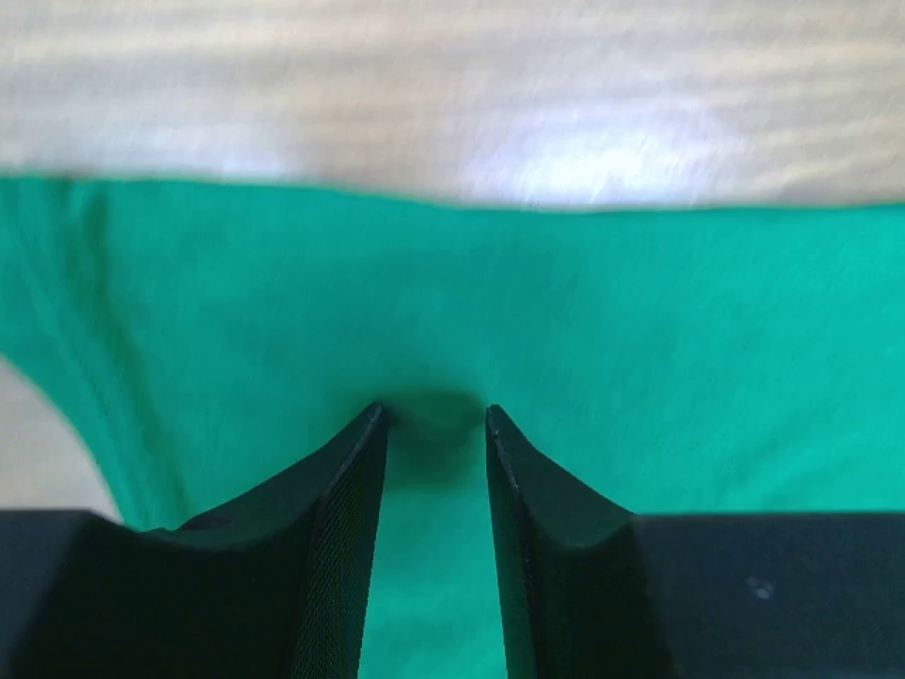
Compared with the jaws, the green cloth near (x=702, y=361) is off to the right.
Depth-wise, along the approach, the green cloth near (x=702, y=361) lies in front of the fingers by 2.0 cm.
